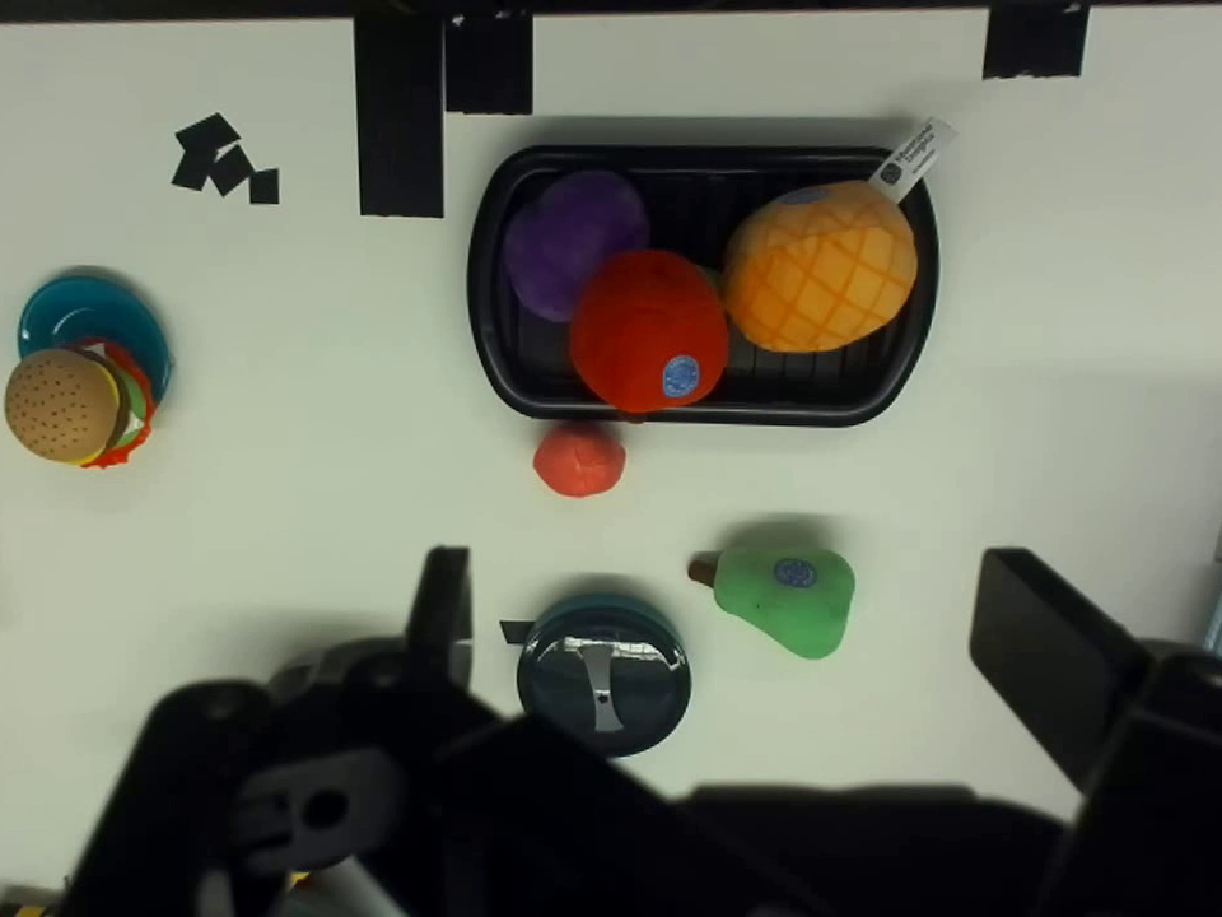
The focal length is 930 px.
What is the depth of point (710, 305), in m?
0.459
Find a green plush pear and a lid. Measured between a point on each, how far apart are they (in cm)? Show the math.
Green plush pear: at (784, 590), depth ~ 54.4 cm
Lid: at (603, 673), depth ~ 59.8 cm
Offset in the image plane ~ 11.8 cm
Depth offset = 59.8 - 54.4 = 5.4 cm
Total distance = sqrt(offset in the image plane**2 + depth offset**2) = sqrt(11.8**2 + 5.4**2) = 13.0 cm
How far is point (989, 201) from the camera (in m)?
0.513
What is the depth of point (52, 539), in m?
0.642
